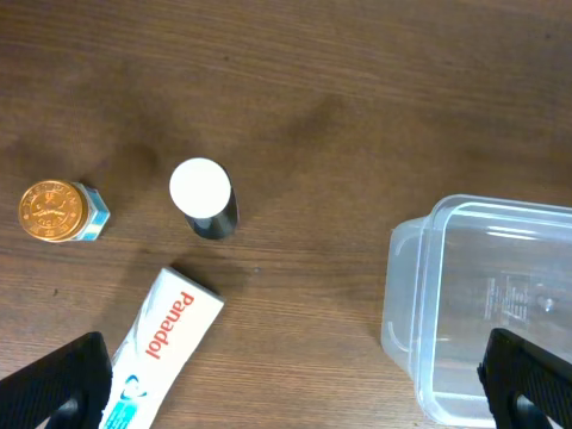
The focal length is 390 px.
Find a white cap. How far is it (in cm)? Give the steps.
Location: (199, 182)
Opposite edges: (178, 165), (222, 209)
Size in pixels = √((222 - 178)² + (209 - 165)²) = 62 px
Physical size ≈ 3.1 cm
Depth = focal length × physical size / size in pixels = 390 × 3.1 / 62 = 19.5 cm
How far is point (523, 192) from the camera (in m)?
0.343
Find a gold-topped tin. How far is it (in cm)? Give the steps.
Location: (54, 210)
Opposite edges: (54, 180), (54, 241)
Size in pixels = 241 - 180 = 61 px
Physical size ≈ 3.8 cm
Depth = focal length × physical size / size in pixels = 390 × 3.8 / 61 = 24.3 cm
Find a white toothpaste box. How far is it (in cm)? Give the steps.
Location: (181, 308)
Opposite edges: (123, 341), (177, 373)
Size in pixels = √((177 - 123)² + (373 - 341)²) = 63 px
Physical size ≈ 4.3 cm
Depth = focal length × physical size / size in pixels = 390 × 4.3 / 63 = 26.6 cm
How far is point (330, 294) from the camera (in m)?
0.312
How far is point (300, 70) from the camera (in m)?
0.324
